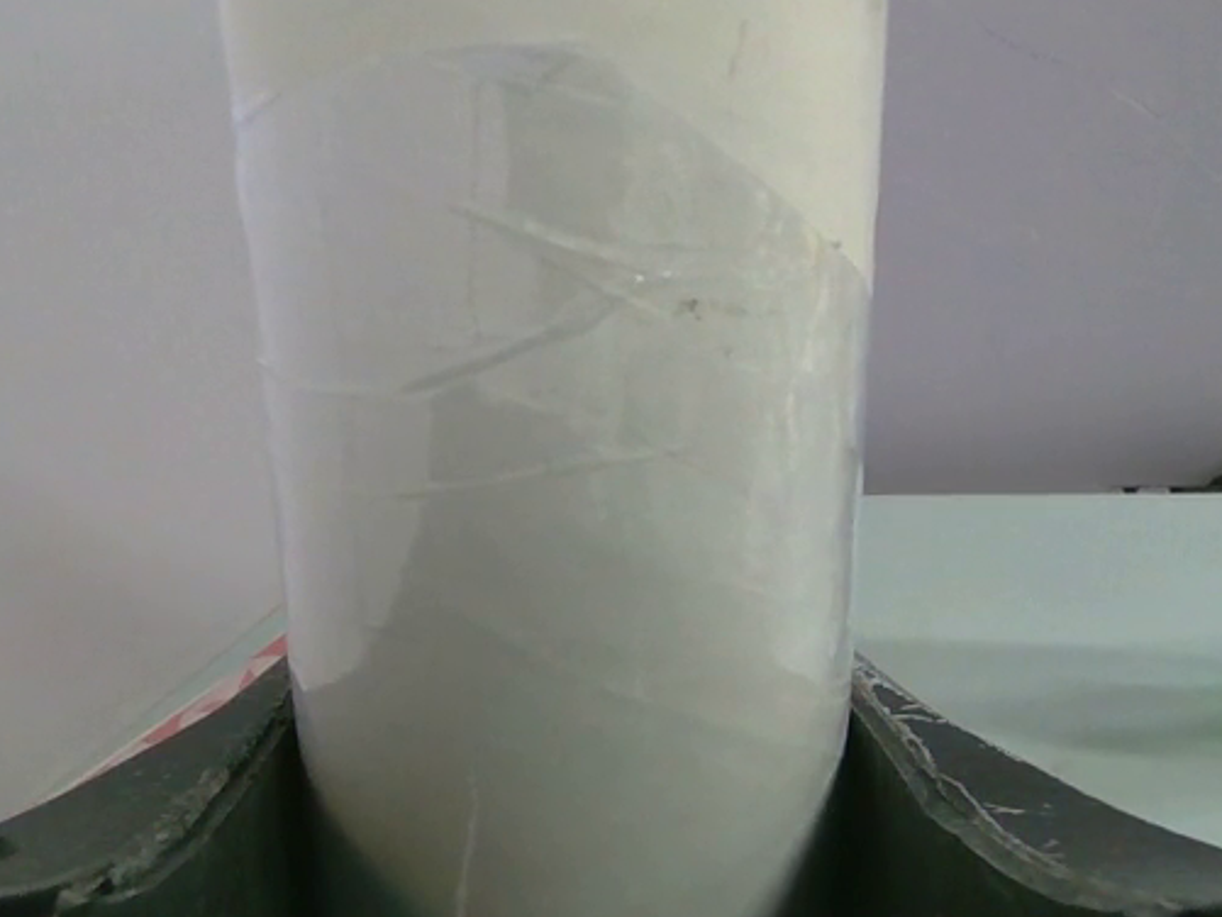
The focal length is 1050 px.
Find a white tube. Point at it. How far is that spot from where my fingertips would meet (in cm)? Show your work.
Where the fingertips would meet: pixel (590, 647), depth ≈ 14.9 cm
White tube: pixel (559, 118), depth ≈ 7.4 cm
Ahead = object depth - fingertip depth = 7.4 - 14.9 = -7.5 cm
Right of the fingertips ≈ -0.1 cm
Down from the fingertips ≈ -4.6 cm
Straight-line distance = sqrt(ahead^2 + right^2 + down^2) = sqrt((-7.5)^2 + (-0.1)^2 + (-4.6)^2) = 8.8 cm
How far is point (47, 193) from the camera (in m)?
0.75
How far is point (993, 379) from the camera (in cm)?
80.2
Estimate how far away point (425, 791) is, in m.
0.09
